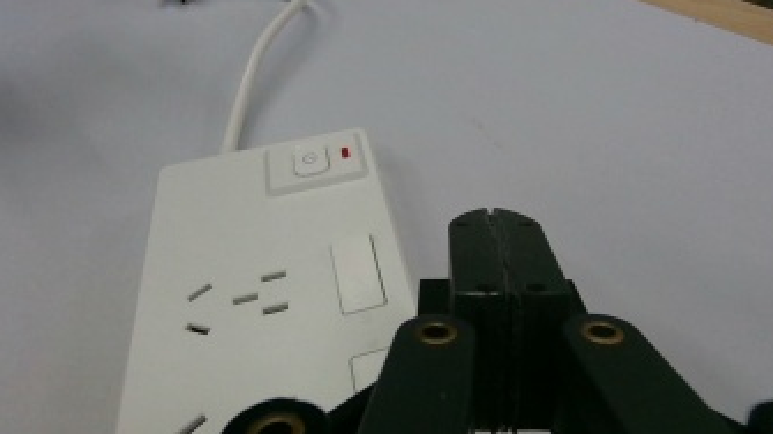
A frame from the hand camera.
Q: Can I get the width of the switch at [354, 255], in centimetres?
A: 1.3 cm.
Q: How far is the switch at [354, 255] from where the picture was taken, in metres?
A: 0.163 m.
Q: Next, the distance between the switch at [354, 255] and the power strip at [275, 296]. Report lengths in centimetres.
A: 2.7 cm.
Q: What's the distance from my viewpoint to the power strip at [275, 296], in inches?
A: 6.1 in.
